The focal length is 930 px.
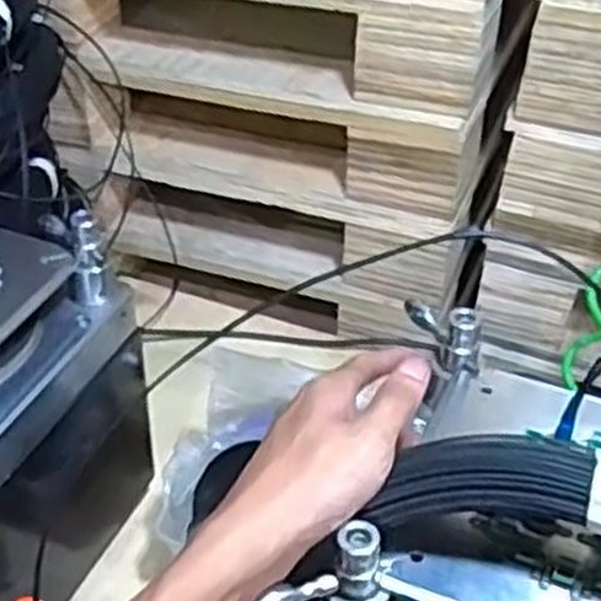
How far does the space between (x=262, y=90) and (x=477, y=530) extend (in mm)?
686

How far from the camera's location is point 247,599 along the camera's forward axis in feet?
1.317

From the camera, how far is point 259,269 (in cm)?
121.5

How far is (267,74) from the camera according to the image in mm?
1049

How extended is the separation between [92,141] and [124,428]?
45.0 centimetres

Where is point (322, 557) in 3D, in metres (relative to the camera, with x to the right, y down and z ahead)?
(0.010, 0.119, 0.425)

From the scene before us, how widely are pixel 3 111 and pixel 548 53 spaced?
0.503m

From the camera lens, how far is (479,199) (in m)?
1.143

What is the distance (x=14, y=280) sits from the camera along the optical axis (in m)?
0.620

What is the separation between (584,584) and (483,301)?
1.986 ft

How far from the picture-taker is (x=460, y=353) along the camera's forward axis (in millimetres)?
560

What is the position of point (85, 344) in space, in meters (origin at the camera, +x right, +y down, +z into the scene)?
(-0.153, 0.032, 0.645)

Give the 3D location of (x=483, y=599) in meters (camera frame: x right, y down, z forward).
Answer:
(0.084, 0.140, 0.435)

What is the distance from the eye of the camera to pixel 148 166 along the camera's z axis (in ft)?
3.705

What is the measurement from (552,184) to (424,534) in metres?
0.557

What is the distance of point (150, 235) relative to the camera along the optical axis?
1229mm

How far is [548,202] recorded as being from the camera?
0.938 metres
